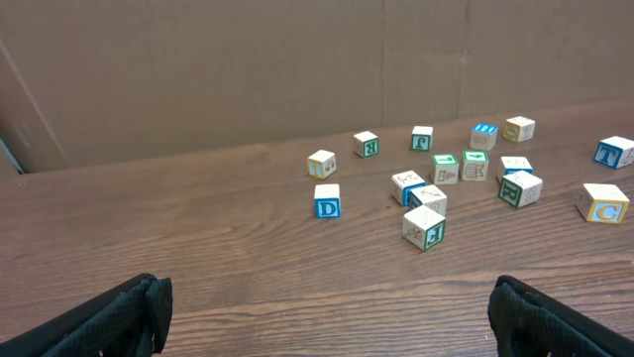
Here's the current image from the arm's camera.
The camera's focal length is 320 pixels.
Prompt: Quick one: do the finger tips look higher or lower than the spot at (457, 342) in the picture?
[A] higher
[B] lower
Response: [A] higher

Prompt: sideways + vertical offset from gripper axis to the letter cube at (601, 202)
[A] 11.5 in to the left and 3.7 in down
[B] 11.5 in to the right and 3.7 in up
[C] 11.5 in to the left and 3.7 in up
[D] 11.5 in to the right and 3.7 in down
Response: [D] 11.5 in to the right and 3.7 in down

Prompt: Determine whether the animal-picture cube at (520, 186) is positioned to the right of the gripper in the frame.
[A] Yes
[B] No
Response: [A] Yes

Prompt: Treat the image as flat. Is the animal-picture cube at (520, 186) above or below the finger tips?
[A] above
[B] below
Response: [A] above

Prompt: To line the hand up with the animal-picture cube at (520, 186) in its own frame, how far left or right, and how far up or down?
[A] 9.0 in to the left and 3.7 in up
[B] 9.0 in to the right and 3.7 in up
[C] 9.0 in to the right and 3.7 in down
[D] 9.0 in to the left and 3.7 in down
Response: [C] 9.0 in to the right and 3.7 in down

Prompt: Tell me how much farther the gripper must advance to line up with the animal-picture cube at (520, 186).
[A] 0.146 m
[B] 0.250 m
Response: [B] 0.250 m

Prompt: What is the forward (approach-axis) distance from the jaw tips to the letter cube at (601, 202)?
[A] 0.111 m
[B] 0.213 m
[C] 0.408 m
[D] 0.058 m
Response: [B] 0.213 m

